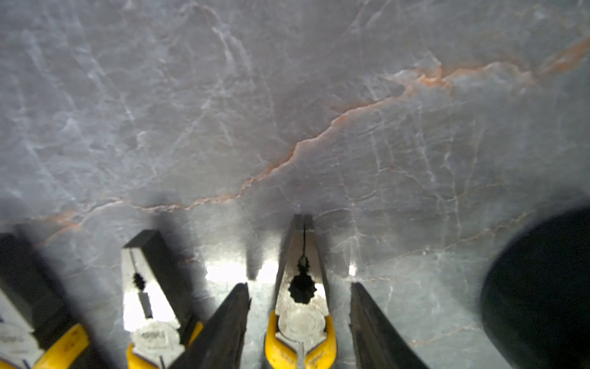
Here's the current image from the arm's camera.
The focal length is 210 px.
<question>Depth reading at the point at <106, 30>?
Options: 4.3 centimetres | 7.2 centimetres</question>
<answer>7.2 centimetres</answer>
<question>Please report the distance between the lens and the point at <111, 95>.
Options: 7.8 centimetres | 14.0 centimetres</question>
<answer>7.8 centimetres</answer>
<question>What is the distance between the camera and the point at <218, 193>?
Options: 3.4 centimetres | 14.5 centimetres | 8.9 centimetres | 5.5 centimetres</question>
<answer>8.9 centimetres</answer>
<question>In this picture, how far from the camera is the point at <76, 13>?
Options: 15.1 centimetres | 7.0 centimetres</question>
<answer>7.0 centimetres</answer>
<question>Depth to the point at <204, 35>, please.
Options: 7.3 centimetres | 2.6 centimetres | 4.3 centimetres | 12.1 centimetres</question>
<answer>7.3 centimetres</answer>
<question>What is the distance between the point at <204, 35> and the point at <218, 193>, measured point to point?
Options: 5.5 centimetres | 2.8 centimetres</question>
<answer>5.5 centimetres</answer>
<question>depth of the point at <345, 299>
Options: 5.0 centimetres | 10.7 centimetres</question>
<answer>10.7 centimetres</answer>
